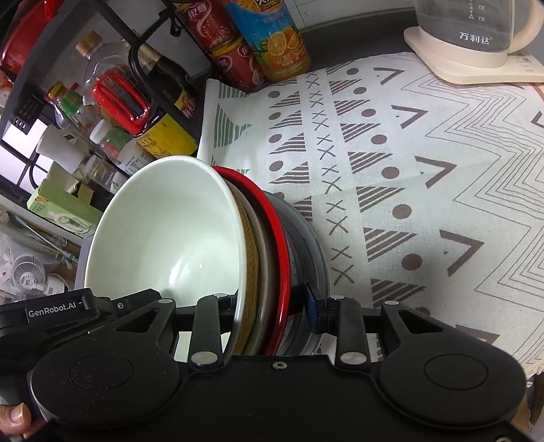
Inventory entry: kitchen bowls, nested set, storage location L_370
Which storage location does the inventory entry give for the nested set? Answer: L_370
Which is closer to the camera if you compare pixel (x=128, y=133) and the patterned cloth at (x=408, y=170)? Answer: patterned cloth at (x=408, y=170)
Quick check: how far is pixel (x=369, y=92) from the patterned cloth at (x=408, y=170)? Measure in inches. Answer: 5.0
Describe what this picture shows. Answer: A black gripper is positioned at a stack of nested bowls on a table with a geometric-patterned covering, with cans, bottles and a kettle around it.
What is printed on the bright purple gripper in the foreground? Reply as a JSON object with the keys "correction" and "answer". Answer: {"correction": "The gripper is black, not bright purple.", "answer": "It has white lettering on its left side."}
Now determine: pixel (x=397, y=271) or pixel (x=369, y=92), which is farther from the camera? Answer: pixel (x=369, y=92)
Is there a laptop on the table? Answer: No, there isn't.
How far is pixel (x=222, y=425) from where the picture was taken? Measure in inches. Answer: 1.4
